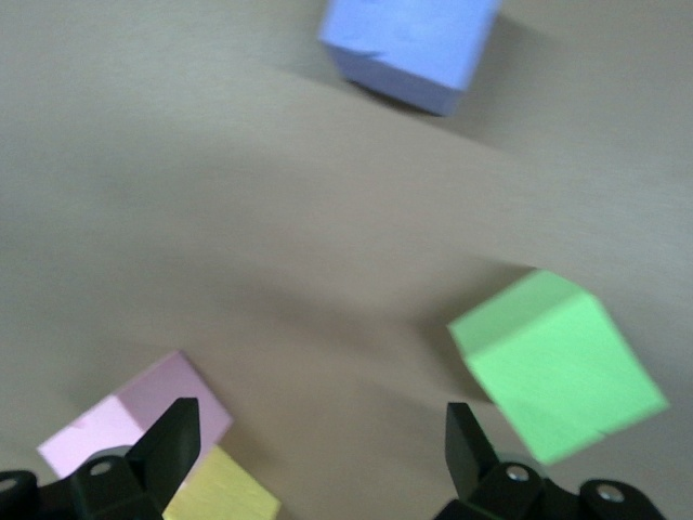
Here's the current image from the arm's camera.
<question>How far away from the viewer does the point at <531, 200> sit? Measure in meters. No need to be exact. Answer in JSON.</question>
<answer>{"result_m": 0.23}</answer>
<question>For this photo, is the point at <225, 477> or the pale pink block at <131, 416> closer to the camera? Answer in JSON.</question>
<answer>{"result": "pale pink block at <131, 416>"}</answer>
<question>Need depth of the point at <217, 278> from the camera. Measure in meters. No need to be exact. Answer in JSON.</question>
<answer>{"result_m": 0.26}</answer>
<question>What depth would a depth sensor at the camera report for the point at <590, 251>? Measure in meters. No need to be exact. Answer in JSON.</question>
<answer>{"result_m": 0.23}</answer>
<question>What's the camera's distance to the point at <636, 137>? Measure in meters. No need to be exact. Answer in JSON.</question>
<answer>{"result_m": 0.21}</answer>
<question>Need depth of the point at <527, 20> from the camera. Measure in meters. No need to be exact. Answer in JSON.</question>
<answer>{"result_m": 0.21}</answer>
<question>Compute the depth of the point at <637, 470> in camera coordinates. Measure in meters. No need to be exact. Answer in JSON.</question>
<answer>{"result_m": 0.24}</answer>
